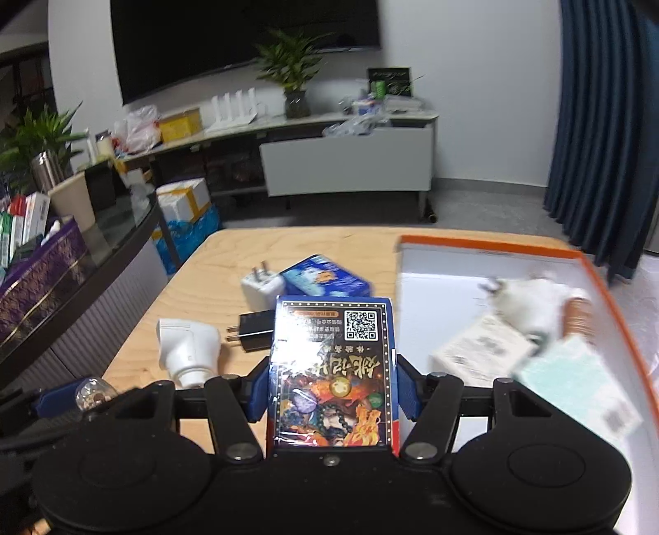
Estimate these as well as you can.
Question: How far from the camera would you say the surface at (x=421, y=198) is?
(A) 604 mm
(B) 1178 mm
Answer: (B) 1178 mm

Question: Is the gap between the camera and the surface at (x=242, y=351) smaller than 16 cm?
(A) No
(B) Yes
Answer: (A) No

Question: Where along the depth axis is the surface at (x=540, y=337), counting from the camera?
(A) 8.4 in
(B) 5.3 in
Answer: (A) 8.4 in

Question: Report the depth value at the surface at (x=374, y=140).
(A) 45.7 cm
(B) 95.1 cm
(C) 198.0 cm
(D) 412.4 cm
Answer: (B) 95.1 cm

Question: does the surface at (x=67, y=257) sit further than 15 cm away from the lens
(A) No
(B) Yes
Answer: (B) Yes

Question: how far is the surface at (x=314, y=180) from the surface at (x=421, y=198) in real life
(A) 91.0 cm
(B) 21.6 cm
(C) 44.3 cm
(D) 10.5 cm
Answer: (C) 44.3 cm

